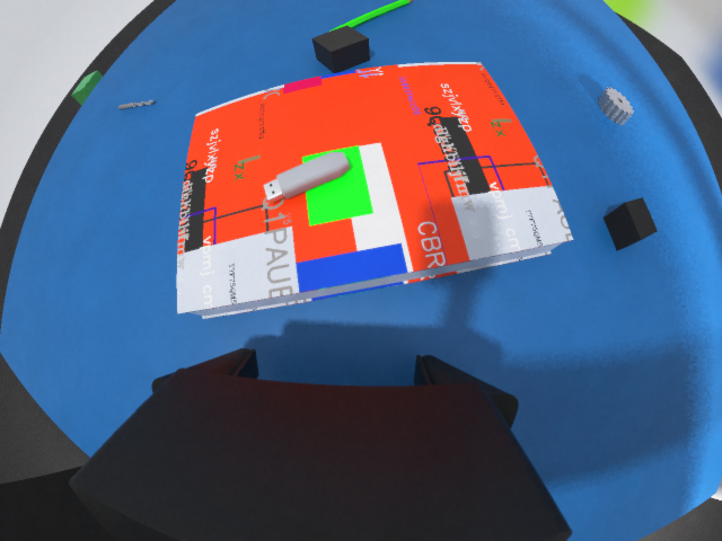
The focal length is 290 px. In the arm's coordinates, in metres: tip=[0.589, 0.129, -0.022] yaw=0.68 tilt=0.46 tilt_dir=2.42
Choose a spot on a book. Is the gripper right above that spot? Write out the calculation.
Book: at (369, 220)
Going straight down, the gripper lands at: (340, 364)
Error right in the image ≈ 0.015 m
Error up in the image ≈ 0.070 m
Image right, in the arm's axes = (cos(yaw), sin(yaw)) = (cos(0.68), sin(0.68)) = (0.778, 0.629)
Image up, in the arm's axes = (-sin(yaw), cos(yaw)) = (-0.629, 0.778)
Move = error right * image right + error up * image up = 0.015 * (0.778, 0.629) + 0.070 * (-0.629, 0.778) = (-0.032, 0.064) m
Target = tip + move = (0.589, 0.129) + (-0.032, 0.064) = (0.557, 0.193) m
Distance to move = sqrt((-0.032)^2 + 0.064^2) = 0.072 m
Lined up (within 0.02 m)? 0.072 >= 0.02, so no
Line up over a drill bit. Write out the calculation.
Drill bit: at (137, 105)
Going straight down, the gripper lands at: (340, 364)
Error right in the image ≈ -0.250 m
Error up in the image ≈ 0.243 m
Image right, in the arm's axes = (cos(yaw), sin(yaw)) = (cos(0.68), sin(0.68)) = (0.778, 0.629)
Image up, in the arm's axes = (-sin(yaw), cos(yaw)) = (-0.629, 0.778)
Move = error right * image right + error up * image up = -0.250 * (0.778, 0.629) + 0.243 * (-0.629, 0.778) = (-0.347, 0.032) m
Target = tip + move = (0.589, 0.129) + (-0.347, 0.032) = (0.242, 0.161) m
Distance to move = sqrt((-0.347)^2 + 0.032^2) = 0.348 m
Lined up to begin with (within 0.02 m)? 0.348 >= 0.02, so no
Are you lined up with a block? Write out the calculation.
Block: at (630, 223)
Going straight down, the gripper lands at: (340, 364)
Error right in the image ≈ 0.189 m
Error up in the image ≈ 0.079 m
Image right, in the arm's axes = (cos(yaw), sin(yaw)) = (cos(0.68), sin(0.68)) = (0.778, 0.629)
Image up, in the arm's axes = (-sin(yaw), cos(yaw)) = (-0.629, 0.778)
Move = error right * image right + error up * image up = 0.189 * (0.778, 0.629) + 0.079 * (-0.629, 0.778) = (0.097, 0.180) m
Target = tip + move = (0.589, 0.129) + (0.097, 0.180) = (0.686, 0.309) m
Distance to move = sqrt(0.097^2 + 0.180^2) = 0.204 m
Lined up (within 0.02 m)? 0.204 >= 0.02, so no
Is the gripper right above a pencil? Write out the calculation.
Pencil: at (375, 14)
Going straight down, the gripper lands at: (340, 364)
Error right in the image ≈ 0.018 m
Error up in the image ≈ 0.330 m
Image right, in the arm's axes = (cos(yaw), sin(yaw)) = (cos(0.68), sin(0.68)) = (0.778, 0.629)
Image up, in the arm's axes = (-sin(yaw), cos(yaw)) = (-0.629, 0.778)
Move = error right * image right + error up * image up = 0.018 * (0.778, 0.629) + 0.330 * (-0.629, 0.778) = (-0.194, 0.268) m
Target = tip + move = (0.589, 0.129) + (-0.194, 0.268) = (0.395, 0.397) m
Distance to move = sqrt((-0.194)^2 + 0.268^2) = 0.331 m
Lined up (within 0.02 m)? 0.331 >= 0.02, so no
